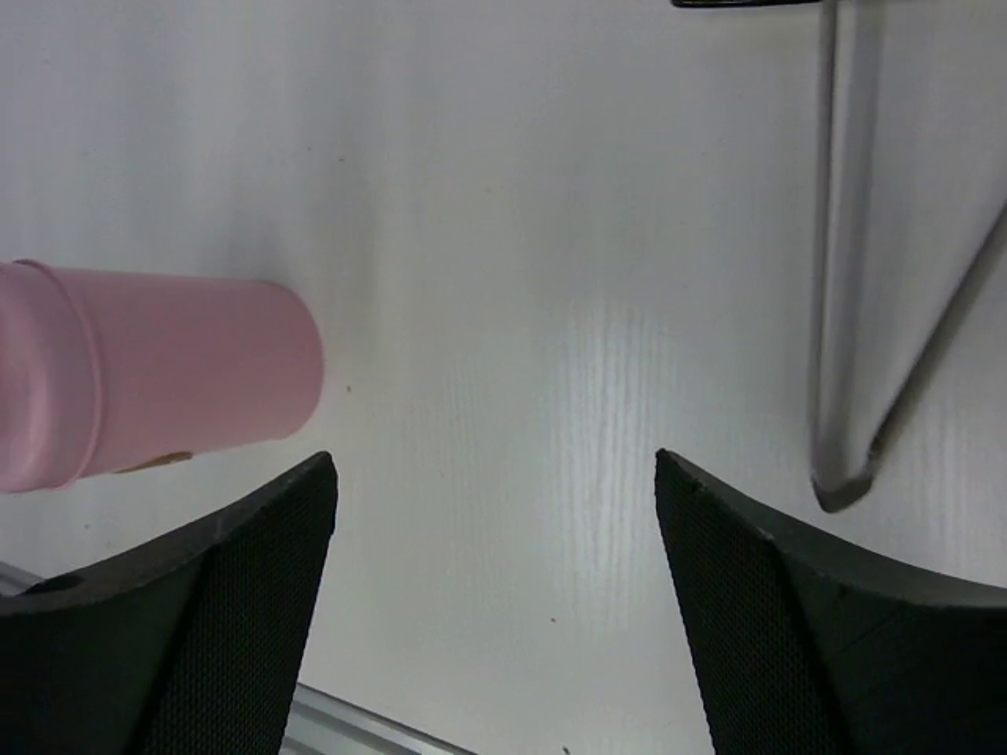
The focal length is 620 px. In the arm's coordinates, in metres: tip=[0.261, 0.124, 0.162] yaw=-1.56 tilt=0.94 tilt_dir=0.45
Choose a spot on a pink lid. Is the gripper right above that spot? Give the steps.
Pink lid: at (51, 392)
Going straight down, the gripper lands at: (663, 410)
Error right in the image ~ -0.199 m
Error up in the image ~ 0.013 m
Image right, in the arm's axes = (cos(yaw), sin(yaw)) = (cos(-1.56), sin(-1.56)) = (0.011, -1.000)
Image up, in the arm's axes = (-sin(yaw), cos(yaw)) = (1.000, 0.011)
Move = error right * image right + error up * image up = -0.199 * (0.011, -1.000) + 0.013 * (1.000, 0.011) = (0.011, 0.199) m
New position = tip + move = (0.261, 0.124) + (0.011, 0.199) = (0.272, 0.323) m
Length of the move = sqrt(0.011**2 + 0.199**2) = 0.199 m
Lined up (within 0.02 m)? 0.199 >= 0.02, so no
